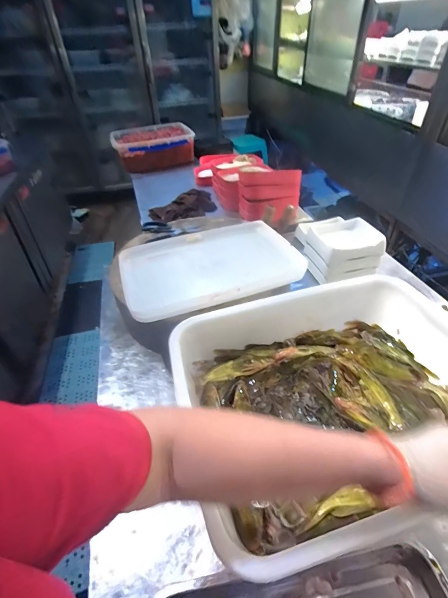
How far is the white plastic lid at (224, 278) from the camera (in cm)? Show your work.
Edge pixels: (125, 302), (305, 257)
Actual size ≈ 40.0 cm
Size in pixels = √((305 − 125)² + (302 − 257)²) = 186 px
Focal length ≈ 320 px
Depth = focal length × actual size / size in pixels = 320 × 40.0 / 186 = 68.8 cm
